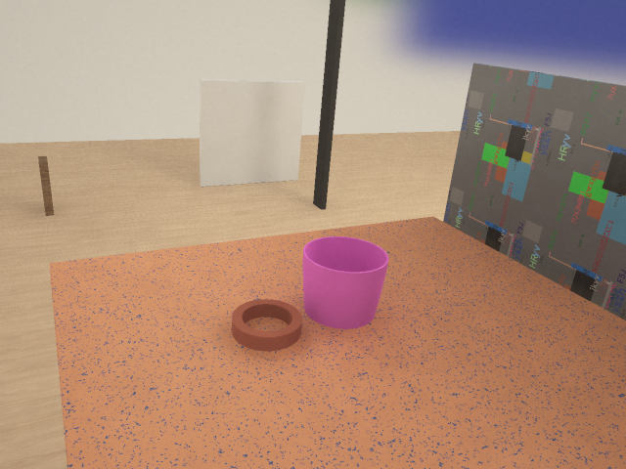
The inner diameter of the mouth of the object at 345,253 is 13.0 cm.
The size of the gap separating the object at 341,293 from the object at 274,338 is 2.4 cm.
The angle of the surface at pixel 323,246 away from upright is 3°.
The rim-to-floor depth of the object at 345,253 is 9.9 cm.
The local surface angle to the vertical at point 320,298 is 6°.
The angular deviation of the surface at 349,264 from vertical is 5°.
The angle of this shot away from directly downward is 67°.
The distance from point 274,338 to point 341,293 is 12.2 cm.
